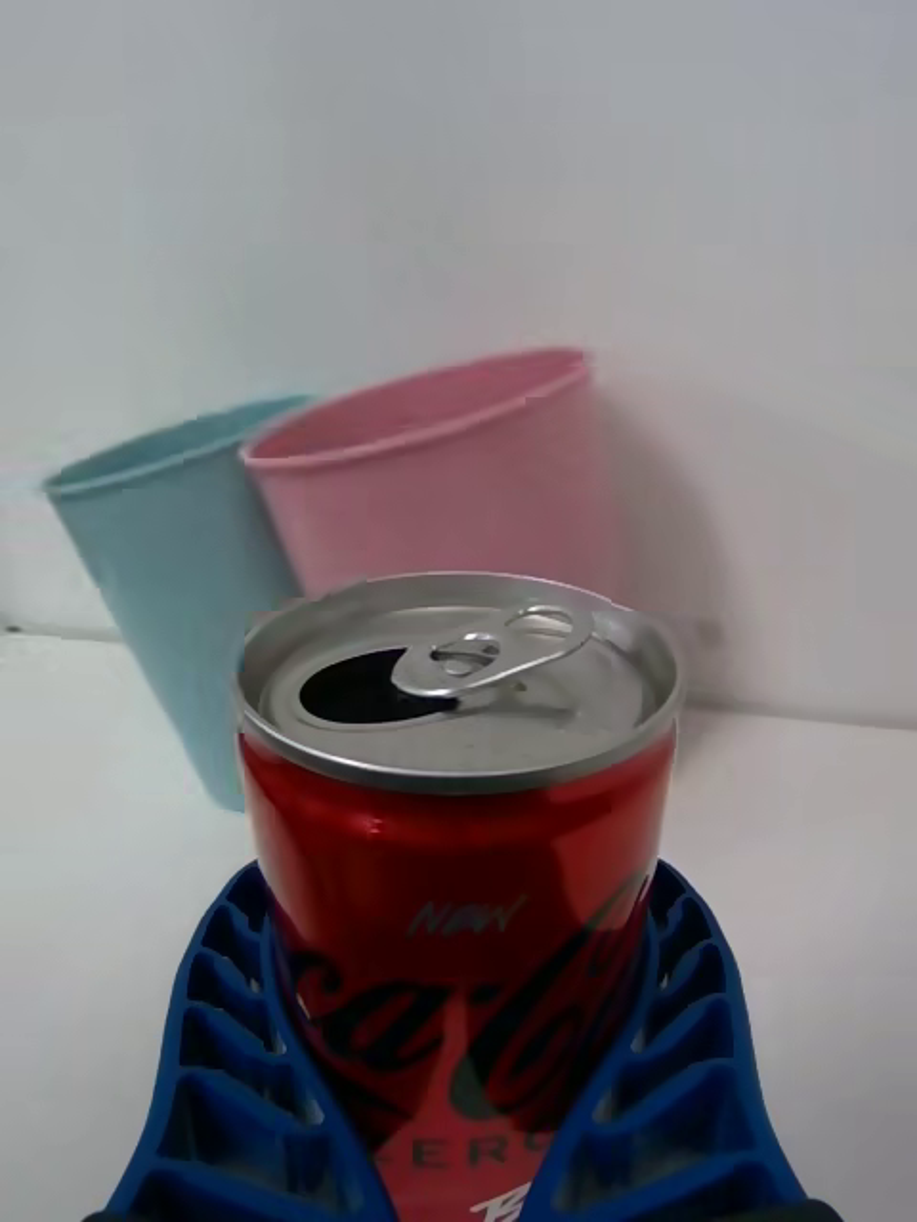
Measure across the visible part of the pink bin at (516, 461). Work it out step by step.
Actual span ~ 14.4 cm
Edges: (274, 519), (604, 467)
Span in pixels = sqrt((604 - 274)**2 + (519 - 467)**2) = 334 px
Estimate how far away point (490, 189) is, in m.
0.363
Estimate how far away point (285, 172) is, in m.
0.415
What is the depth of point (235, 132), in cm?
42.0
